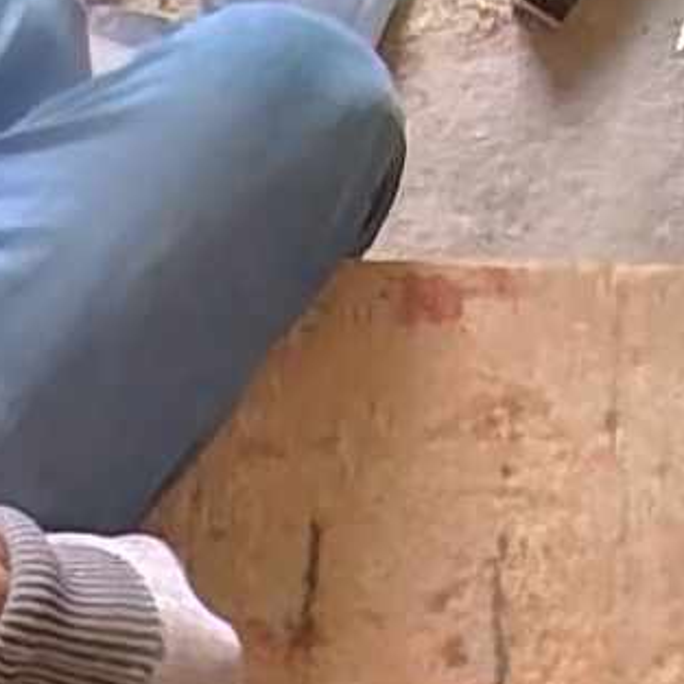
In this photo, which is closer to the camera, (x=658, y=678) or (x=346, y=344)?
(x=658, y=678)

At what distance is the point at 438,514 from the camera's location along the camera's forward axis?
1.693ft

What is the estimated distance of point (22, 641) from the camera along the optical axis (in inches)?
14.20

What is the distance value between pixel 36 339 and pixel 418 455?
0.161 meters

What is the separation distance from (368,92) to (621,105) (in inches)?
32.77

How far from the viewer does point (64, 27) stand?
28.34 inches

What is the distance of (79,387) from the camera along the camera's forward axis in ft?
1.448

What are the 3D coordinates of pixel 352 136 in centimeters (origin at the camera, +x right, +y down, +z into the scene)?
(0.4, -8.2, 51.9)

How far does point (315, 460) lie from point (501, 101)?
0.848 m

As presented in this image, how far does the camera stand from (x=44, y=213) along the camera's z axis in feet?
1.556

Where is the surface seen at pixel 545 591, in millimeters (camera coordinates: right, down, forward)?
(77, 94, 503)

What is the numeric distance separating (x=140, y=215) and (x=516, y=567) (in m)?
0.194

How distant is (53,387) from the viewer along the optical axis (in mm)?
440

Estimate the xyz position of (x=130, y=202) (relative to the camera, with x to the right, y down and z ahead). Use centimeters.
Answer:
(-7.6, -5.1, 47.6)

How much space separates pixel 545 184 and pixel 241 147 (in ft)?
2.703

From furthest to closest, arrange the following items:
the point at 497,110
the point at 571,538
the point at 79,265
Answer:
the point at 497,110, the point at 571,538, the point at 79,265

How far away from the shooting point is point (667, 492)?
517 mm

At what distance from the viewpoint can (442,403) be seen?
530 mm

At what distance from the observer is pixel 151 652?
382 mm

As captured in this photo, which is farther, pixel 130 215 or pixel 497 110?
pixel 497 110

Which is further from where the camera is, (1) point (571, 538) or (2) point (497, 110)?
(2) point (497, 110)

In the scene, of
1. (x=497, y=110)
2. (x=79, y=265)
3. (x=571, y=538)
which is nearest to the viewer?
(x=79, y=265)
